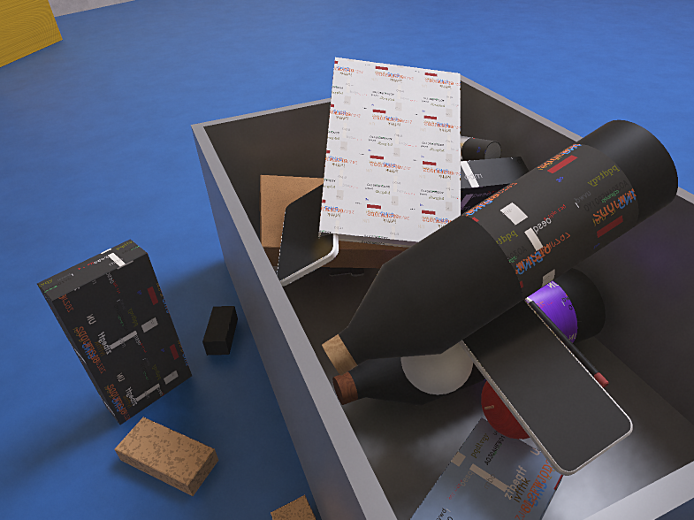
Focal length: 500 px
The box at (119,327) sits 50.1 centimeters from the camera.
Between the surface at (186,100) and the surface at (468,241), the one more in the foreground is the surface at (468,241).
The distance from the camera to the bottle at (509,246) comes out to 38.3 centimeters.
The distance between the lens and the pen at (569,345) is 49.6 centimeters.
